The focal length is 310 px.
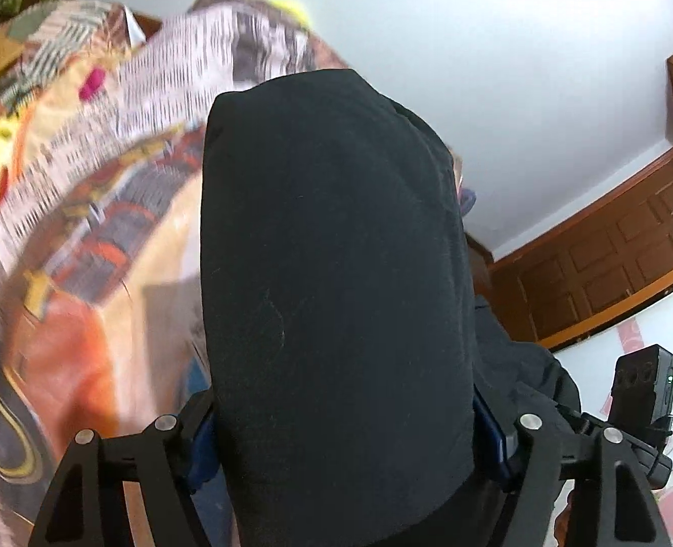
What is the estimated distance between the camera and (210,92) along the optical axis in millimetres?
327

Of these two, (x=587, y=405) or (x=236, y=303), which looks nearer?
(x=236, y=303)

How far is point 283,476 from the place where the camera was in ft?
0.239

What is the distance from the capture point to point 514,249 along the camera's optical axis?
2.067 metres

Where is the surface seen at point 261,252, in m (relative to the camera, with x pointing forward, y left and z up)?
(0.094, 0.023, 0.007)

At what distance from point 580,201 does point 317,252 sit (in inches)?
93.26

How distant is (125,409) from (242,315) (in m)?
0.176

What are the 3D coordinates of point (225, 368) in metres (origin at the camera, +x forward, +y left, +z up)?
(0.089, 0.034, -0.029)

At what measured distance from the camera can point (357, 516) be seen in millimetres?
68

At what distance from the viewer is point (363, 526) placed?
0.221ft

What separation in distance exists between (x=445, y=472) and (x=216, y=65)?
18.52 inches

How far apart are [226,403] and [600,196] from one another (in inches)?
96.47

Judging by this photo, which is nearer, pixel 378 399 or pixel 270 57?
pixel 378 399

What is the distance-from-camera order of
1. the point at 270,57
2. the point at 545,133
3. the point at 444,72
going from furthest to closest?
the point at 545,133 > the point at 444,72 > the point at 270,57

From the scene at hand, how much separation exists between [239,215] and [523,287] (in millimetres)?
2261

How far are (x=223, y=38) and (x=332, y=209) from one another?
429 millimetres

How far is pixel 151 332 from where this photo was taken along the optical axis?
0.701ft

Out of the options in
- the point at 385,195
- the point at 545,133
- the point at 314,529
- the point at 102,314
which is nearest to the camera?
the point at 314,529

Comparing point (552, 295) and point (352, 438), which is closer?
point (352, 438)

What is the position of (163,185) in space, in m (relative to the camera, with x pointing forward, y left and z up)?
(0.289, 0.188, 0.095)

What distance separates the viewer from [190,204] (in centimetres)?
30.1

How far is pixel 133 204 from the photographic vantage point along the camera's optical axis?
0.260 metres

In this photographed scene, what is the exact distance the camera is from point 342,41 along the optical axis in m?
1.000
